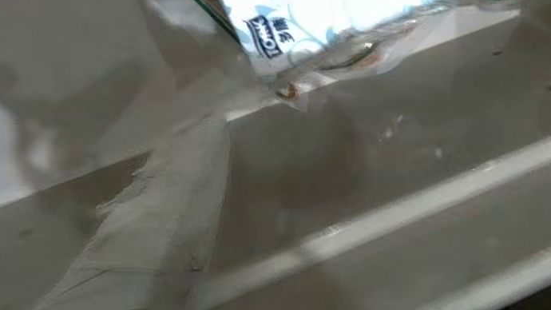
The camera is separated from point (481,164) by 263 millimeters.
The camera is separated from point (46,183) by 369 millimeters.
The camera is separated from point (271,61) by 253 millimeters.
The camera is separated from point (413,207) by 260 millimeters.
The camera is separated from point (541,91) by 298 millimeters.
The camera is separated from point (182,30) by 347 millimeters.
